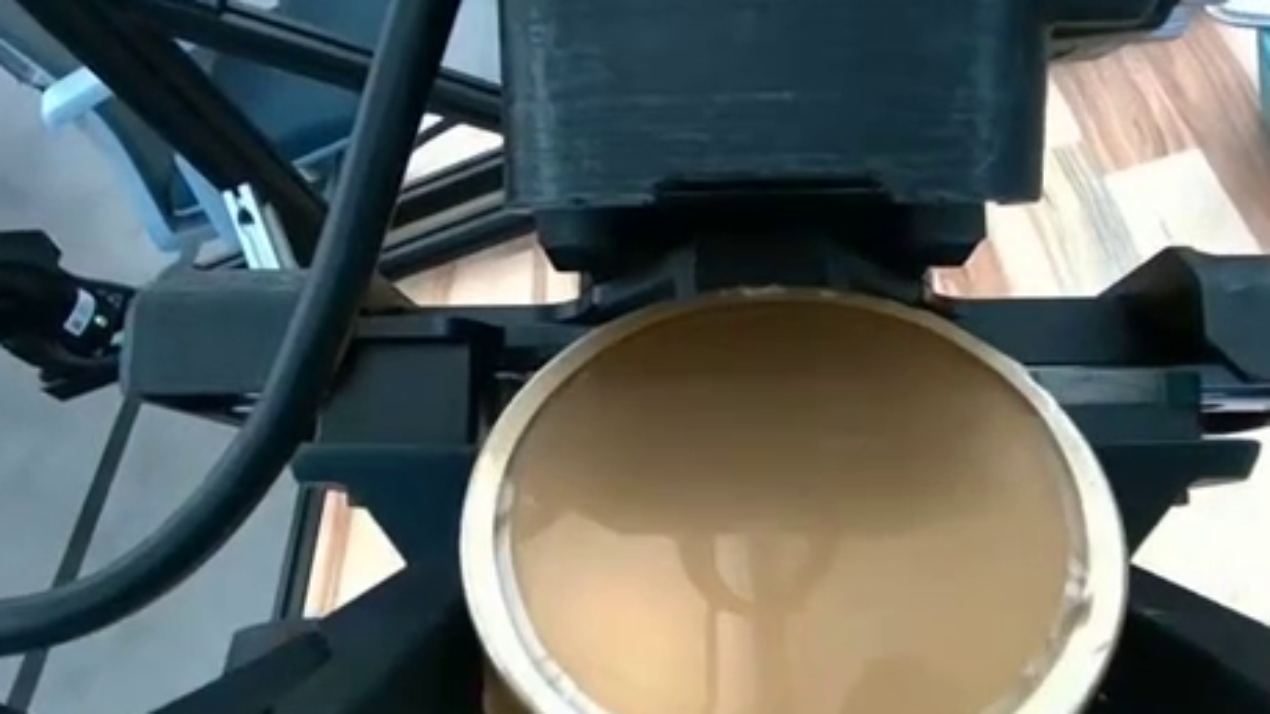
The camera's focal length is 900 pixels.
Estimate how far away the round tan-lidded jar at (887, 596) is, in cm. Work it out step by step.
Physical size ≈ 5.6 cm
Edge pixels: (468, 596), (1124, 596)
Size in pixels = 1124 − 468 = 656 px
Distance from the camera = focal length × physical size ÷ size in pixels = 900 × 5.6 ÷ 656 = 7.7 cm
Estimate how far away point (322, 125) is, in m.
1.408
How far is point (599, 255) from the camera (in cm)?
12.4
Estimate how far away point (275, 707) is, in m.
0.062
